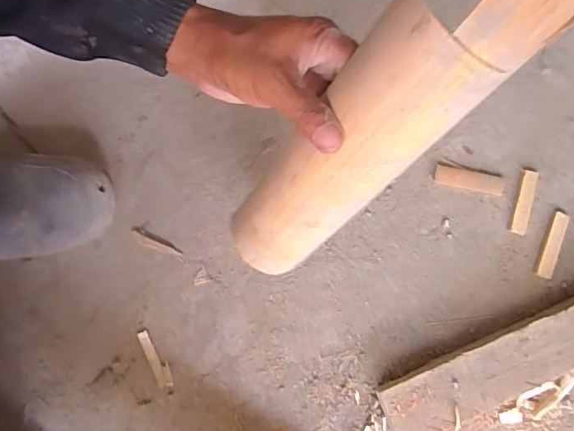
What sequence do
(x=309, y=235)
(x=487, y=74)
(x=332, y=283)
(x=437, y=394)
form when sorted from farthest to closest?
(x=332, y=283)
(x=437, y=394)
(x=309, y=235)
(x=487, y=74)

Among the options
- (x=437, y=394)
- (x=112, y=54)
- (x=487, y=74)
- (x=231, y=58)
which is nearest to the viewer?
(x=487, y=74)

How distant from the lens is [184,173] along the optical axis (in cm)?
53.2

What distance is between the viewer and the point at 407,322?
1.630 feet

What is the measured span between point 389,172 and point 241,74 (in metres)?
0.121

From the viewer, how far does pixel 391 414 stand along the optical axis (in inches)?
17.65

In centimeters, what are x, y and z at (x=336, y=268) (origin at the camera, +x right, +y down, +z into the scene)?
(5.1, 5.5, 50.6)

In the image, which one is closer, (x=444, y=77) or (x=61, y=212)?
(x=444, y=77)

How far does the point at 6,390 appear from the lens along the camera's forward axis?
487 millimetres

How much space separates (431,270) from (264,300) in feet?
0.579

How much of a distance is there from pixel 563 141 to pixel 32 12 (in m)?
0.513

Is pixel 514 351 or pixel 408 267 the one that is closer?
pixel 514 351

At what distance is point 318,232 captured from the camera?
39.4cm

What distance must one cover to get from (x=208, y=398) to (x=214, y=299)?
95 millimetres

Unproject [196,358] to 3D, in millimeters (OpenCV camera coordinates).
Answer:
(-90, 142, 493)

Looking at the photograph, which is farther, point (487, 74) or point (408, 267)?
point (408, 267)

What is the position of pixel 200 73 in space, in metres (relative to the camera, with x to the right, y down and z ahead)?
(-0.060, -0.099, 0.337)

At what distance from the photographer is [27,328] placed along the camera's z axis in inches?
19.64

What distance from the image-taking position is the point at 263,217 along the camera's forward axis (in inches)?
15.83

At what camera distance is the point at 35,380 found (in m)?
0.490

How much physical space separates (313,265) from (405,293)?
3.92 inches

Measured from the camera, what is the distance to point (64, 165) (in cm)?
49.5

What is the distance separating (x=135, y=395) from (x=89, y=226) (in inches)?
6.80
